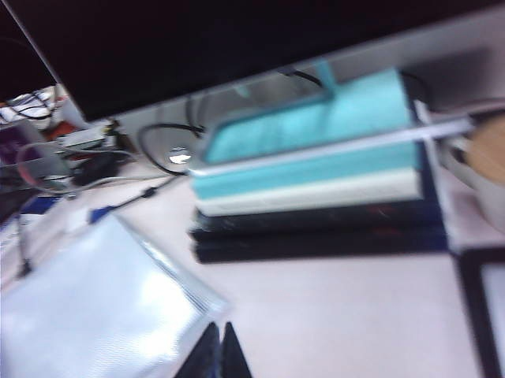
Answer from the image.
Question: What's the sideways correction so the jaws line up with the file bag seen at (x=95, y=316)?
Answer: 0.196 m to the left, roughly.

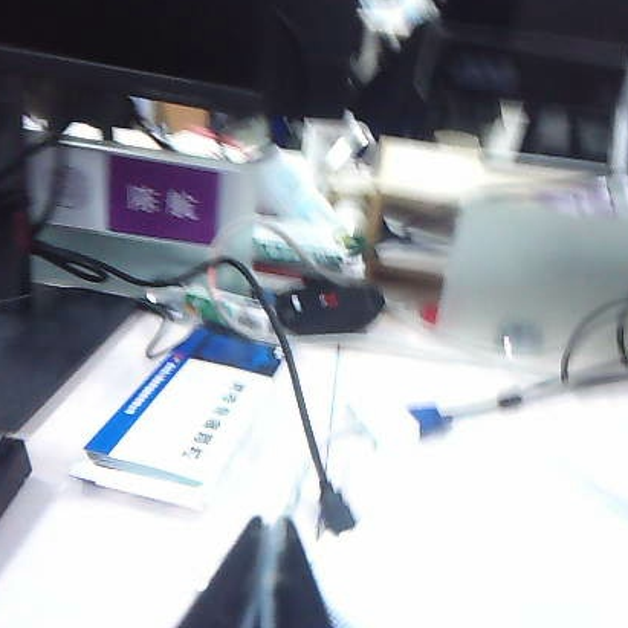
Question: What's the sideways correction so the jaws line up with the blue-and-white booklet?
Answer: 0.111 m to the left, roughly.

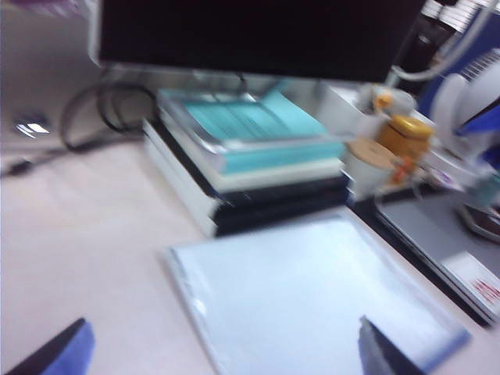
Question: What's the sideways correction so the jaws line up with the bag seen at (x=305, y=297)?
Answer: 0.065 m to the right, roughly.

